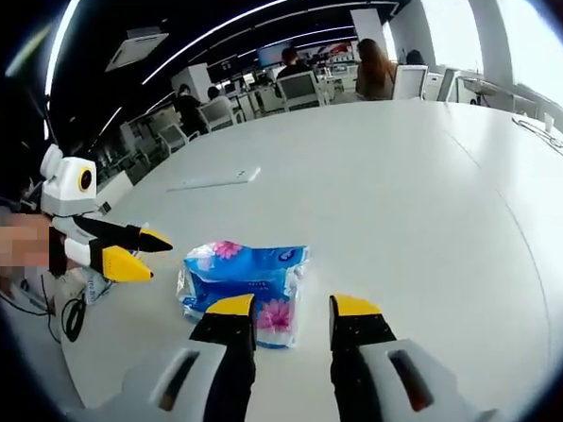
Please determine how far apart point <179, 334> and point <332, 57> are.
Options: 19 ft | 29 ft
19 ft
the depth at point <222, 78>?
Options: 6 ft | 4 ft | 16 ft | 10 ft
10 ft
Would point <147, 299> be farther from the viewpoint than point <205, 117>?
Options: No | Yes
No
Is it more than 31 ft from the camera to point <332, 57>?
Options: Yes | No
No
If I drew a straight line from point <147, 299> to point <205, 117>, how long would it be?
Options: 17 ft | 10 ft
10 ft
Of point <168, 120> and point <179, 334>, which lies nearer to the camera?
Options: point <179, 334> | point <168, 120>
point <179, 334>
What distance separates point <372, 61> from the camera?
Options: 4 ft | 2 ft | 6 ft
4 ft
